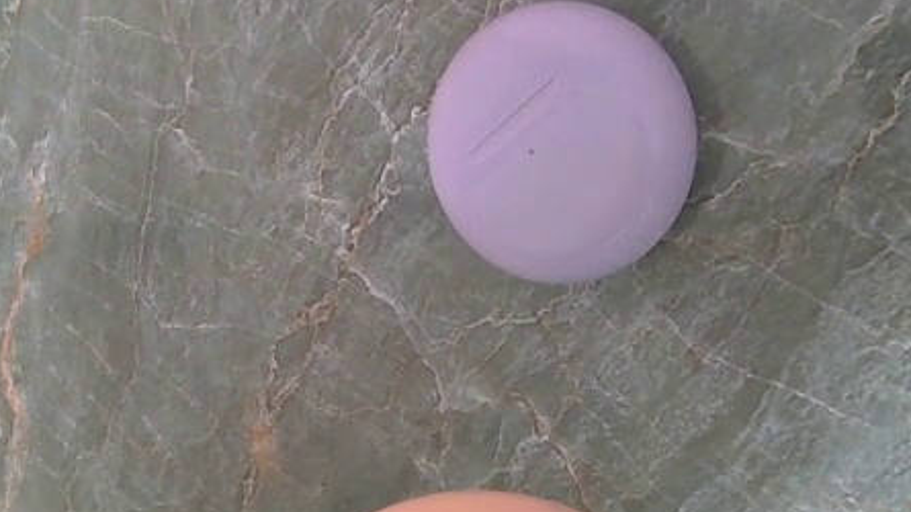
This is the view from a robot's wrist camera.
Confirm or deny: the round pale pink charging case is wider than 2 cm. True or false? True
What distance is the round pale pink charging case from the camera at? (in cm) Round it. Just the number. 13
